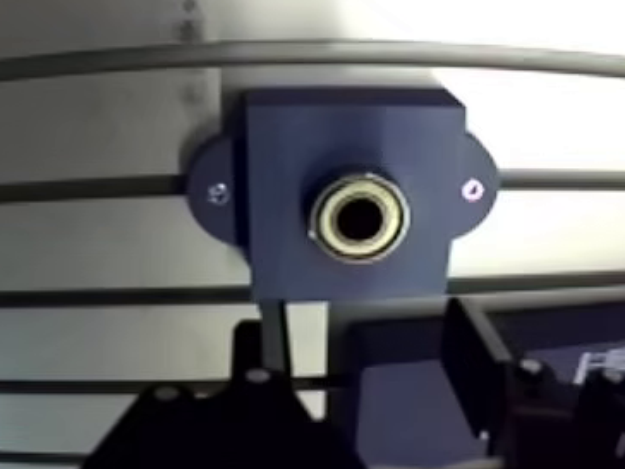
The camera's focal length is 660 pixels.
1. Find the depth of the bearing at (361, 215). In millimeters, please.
Approx. 227 mm.
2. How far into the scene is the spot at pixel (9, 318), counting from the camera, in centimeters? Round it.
Approx. 26 cm.
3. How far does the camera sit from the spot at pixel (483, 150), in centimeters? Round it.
Approx. 24 cm.
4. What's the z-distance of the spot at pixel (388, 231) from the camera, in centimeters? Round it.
Approx. 23 cm.
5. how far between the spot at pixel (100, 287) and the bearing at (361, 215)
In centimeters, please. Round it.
Approx. 11 cm.
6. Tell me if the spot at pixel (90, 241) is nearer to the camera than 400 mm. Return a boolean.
True
